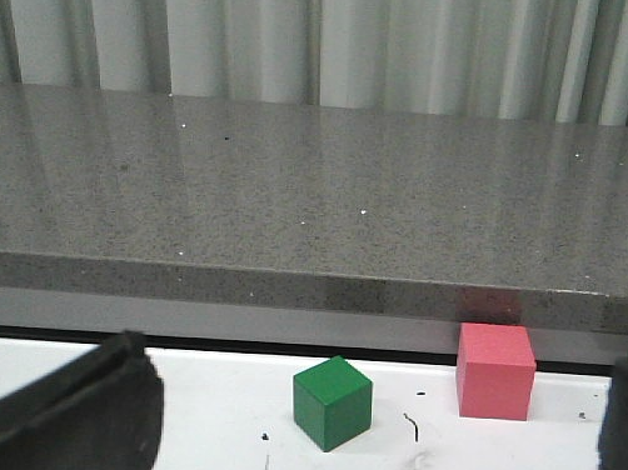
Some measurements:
How wide does the hand have to open to take the pink cube at pixel x=497, y=365, in cm? Just the number. 6.6
How far away from the viewer does the pink cube at pixel x=497, y=365 sit, in cm? Just the number. 51.8
